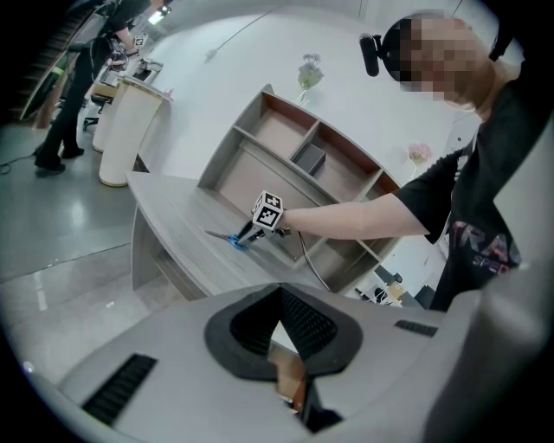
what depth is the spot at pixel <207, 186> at 0.606 m
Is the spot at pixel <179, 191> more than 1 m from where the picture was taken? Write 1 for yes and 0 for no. 0
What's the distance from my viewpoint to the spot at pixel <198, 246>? 0.298 m
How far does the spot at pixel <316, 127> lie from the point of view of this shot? 0.415 m
